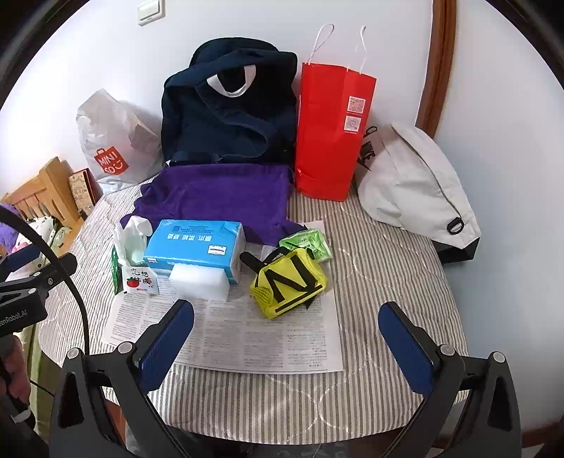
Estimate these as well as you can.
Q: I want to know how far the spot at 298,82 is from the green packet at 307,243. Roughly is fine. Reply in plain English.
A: The vector from the spot at 298,82 to the green packet at 307,243 has a length of 423 mm.
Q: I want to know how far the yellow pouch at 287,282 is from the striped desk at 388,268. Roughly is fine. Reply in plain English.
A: The vector from the yellow pouch at 287,282 to the striped desk at 388,268 has a length of 185 mm.
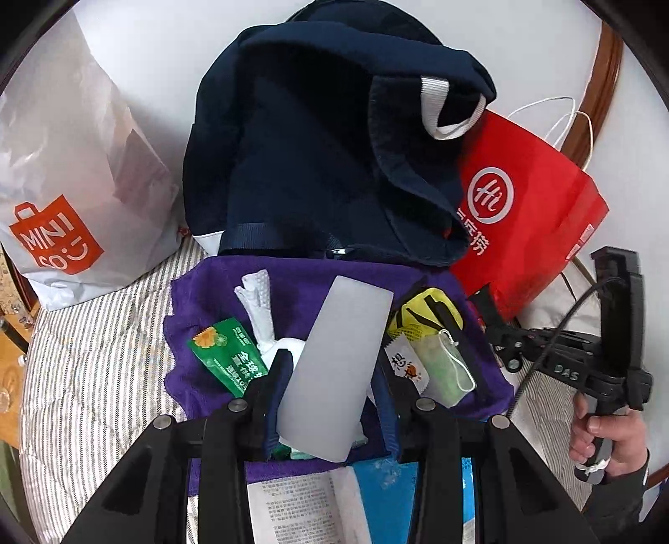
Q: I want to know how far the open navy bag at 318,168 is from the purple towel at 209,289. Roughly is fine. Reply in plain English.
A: The vector from the open navy bag at 318,168 to the purple towel at 209,289 has a length of 193 mm.
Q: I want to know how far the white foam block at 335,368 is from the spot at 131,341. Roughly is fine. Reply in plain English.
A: The vector from the white foam block at 335,368 to the spot at 131,341 has a length of 231 mm.
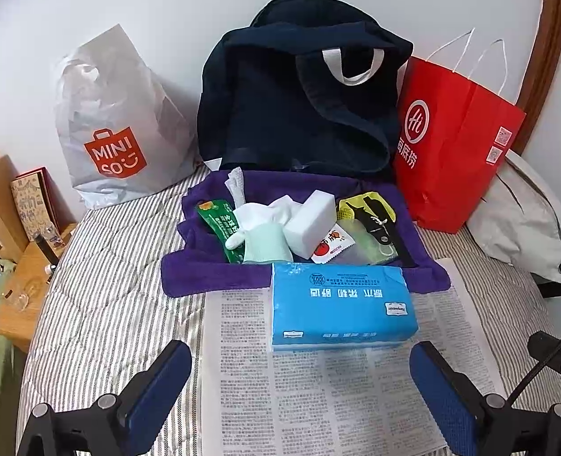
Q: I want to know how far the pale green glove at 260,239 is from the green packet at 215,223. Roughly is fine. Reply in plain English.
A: The vector from the pale green glove at 260,239 to the green packet at 215,223 has a length of 72 mm.
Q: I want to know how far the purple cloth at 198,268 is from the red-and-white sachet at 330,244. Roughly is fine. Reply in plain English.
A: The vector from the purple cloth at 198,268 to the red-and-white sachet at 330,244 has a length of 176 mm.
